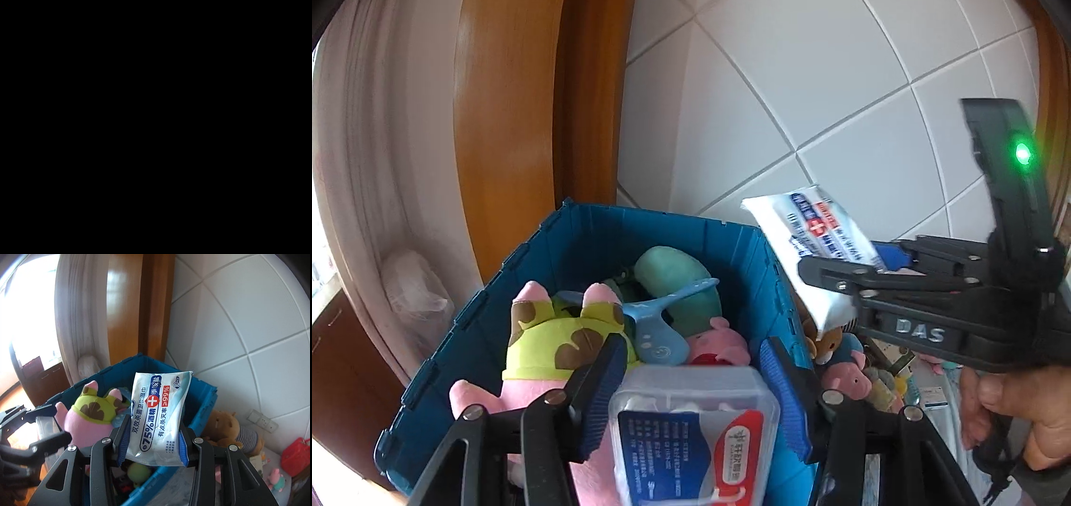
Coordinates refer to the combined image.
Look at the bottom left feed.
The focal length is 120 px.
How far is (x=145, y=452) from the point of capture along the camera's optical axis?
100mm

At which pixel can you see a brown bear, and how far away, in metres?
[225,426], 0.462 metres

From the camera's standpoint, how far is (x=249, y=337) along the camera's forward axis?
379mm

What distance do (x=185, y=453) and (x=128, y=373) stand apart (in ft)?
1.689

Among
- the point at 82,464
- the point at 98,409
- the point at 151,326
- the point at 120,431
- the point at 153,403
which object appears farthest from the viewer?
the point at 151,326

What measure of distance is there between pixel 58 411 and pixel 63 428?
0.051 m

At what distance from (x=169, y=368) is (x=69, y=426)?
0.447 m

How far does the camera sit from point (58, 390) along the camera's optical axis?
1.142 metres

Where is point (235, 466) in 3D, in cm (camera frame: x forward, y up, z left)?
(4.8, -4.9, -5.0)

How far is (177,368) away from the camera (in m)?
0.727

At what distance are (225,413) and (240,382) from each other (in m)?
0.182

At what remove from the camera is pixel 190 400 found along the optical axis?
518 millimetres

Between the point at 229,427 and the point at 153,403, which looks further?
the point at 229,427

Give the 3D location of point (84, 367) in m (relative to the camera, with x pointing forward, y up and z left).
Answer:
(1.079, 0.203, 0.698)

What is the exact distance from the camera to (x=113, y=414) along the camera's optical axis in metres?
0.297

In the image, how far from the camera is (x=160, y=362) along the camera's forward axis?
55.0 centimetres

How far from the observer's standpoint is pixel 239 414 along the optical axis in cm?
57.5

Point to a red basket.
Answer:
(296,455)

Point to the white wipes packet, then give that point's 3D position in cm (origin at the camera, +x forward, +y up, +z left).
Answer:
[158,409], at (11.5, -2.2, -0.6)

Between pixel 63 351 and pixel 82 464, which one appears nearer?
pixel 82 464
